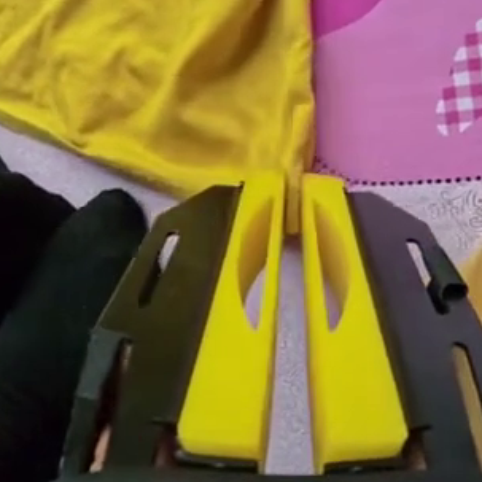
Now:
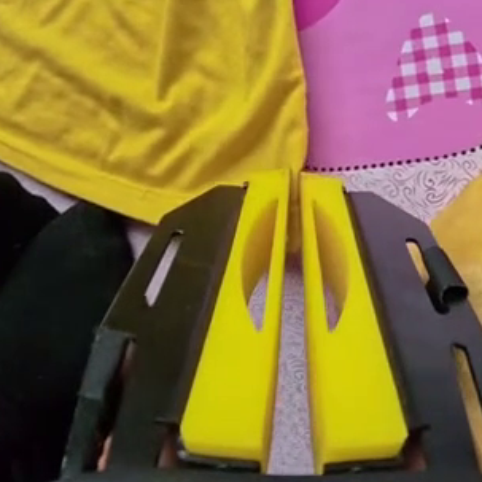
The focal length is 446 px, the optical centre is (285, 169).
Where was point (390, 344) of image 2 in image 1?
on the gripper
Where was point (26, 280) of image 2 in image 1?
[49, 286]
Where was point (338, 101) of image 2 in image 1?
[382, 109]
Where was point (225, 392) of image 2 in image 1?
on the gripper
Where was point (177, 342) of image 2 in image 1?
on the gripper
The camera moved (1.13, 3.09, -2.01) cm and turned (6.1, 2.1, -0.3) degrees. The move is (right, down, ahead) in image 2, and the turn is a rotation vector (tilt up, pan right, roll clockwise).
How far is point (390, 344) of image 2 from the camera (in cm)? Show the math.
Same point in image 1: it moves with the camera, so can't triangulate
Estimated depth ≈ 7.4 cm
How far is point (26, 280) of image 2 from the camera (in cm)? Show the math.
Same point in image 1: (49, 286)
Lens distortion: too large to triangulate
Estimated depth ≈ 29.4 cm
